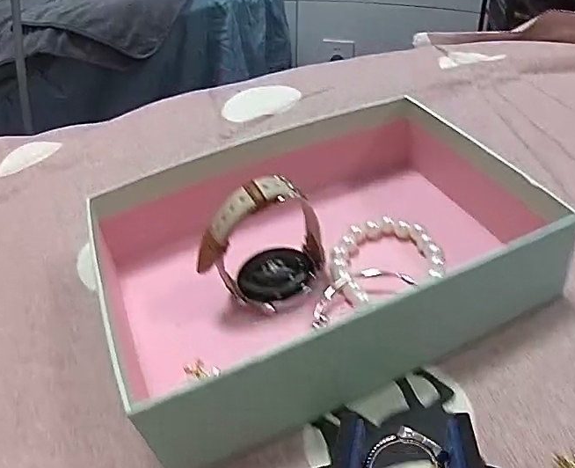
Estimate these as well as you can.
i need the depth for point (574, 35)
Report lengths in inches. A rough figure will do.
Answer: 21
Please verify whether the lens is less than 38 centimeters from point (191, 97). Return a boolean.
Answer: false
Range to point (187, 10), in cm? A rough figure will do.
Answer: 81
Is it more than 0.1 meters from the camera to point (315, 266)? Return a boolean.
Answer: true
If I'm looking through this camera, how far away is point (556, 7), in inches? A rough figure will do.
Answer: 31
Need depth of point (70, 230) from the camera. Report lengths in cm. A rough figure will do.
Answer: 32
